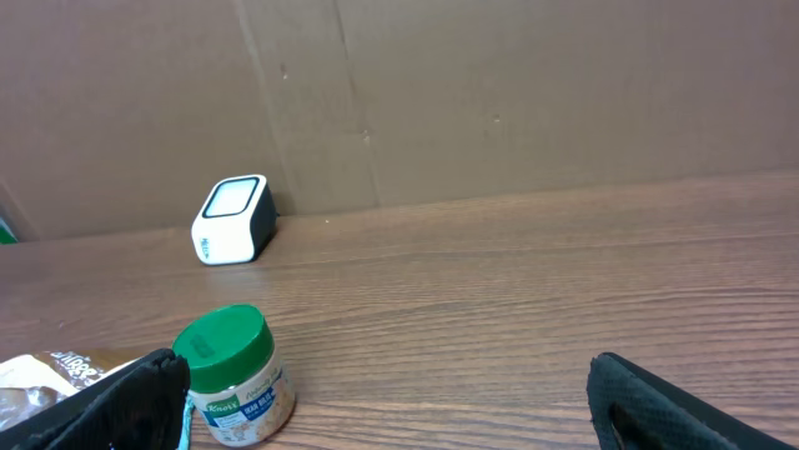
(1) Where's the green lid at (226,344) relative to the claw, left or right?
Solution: left
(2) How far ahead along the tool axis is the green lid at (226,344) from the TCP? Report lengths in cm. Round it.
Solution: 14 cm
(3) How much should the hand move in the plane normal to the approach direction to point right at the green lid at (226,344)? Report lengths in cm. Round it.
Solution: left 12 cm and down 12 cm
